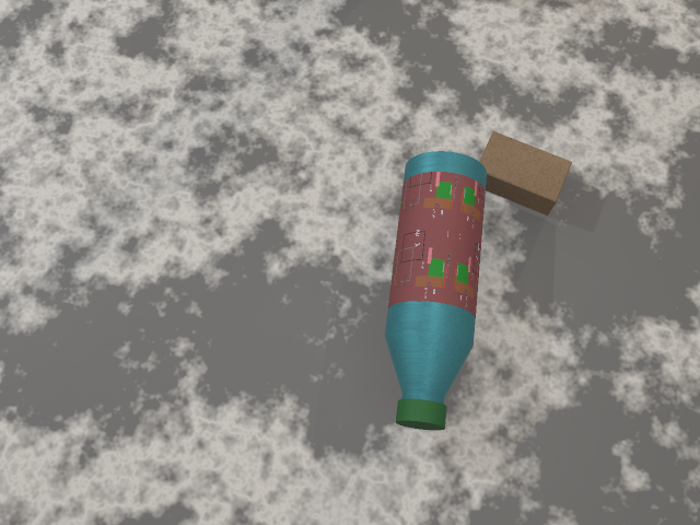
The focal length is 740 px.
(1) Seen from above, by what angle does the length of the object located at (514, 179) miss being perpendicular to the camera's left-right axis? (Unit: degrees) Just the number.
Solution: 66
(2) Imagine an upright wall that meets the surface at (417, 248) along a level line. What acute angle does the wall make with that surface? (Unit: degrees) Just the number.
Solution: 58
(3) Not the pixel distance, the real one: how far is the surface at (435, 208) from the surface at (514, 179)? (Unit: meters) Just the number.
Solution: 0.076
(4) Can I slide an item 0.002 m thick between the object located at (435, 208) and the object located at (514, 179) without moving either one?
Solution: yes
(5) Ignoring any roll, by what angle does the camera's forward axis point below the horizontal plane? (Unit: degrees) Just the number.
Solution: 70
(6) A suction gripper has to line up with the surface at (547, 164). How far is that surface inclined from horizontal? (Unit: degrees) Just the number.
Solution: 0
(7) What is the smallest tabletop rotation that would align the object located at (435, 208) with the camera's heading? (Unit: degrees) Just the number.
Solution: 7
